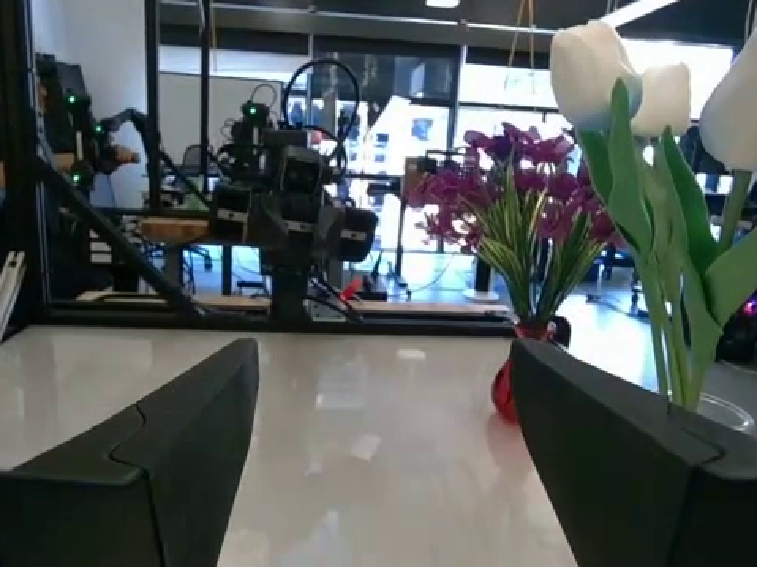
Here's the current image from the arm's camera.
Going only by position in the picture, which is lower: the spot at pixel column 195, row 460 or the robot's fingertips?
the spot at pixel column 195, row 460
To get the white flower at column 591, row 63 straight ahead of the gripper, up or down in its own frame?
up
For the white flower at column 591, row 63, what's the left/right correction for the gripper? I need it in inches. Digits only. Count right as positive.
3.7
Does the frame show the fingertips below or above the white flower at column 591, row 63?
below
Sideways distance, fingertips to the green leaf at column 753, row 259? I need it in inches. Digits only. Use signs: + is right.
5.5
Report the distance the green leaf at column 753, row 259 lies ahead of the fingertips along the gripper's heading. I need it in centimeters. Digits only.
8.3
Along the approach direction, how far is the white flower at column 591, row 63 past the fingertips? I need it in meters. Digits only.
0.137
